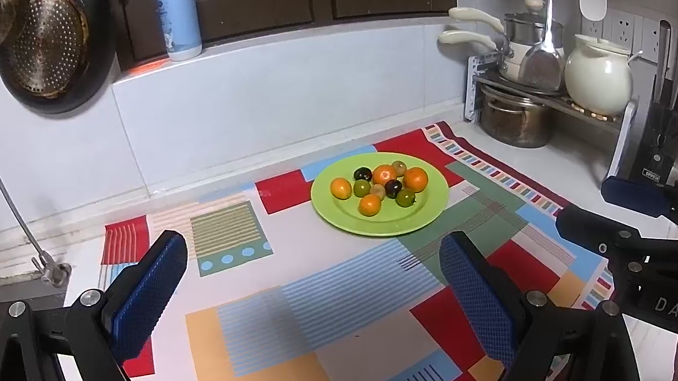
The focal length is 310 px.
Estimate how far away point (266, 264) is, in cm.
37.3
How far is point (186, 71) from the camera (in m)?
0.421
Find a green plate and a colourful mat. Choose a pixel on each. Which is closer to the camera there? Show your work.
Green plate: pixel (422, 222), depth ~ 38.5 cm
Colourful mat: pixel (327, 332), depth ~ 27.6 cm
Compare the depths: 27.6 < 38.5
Closer to the camera: colourful mat
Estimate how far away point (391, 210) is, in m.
0.434
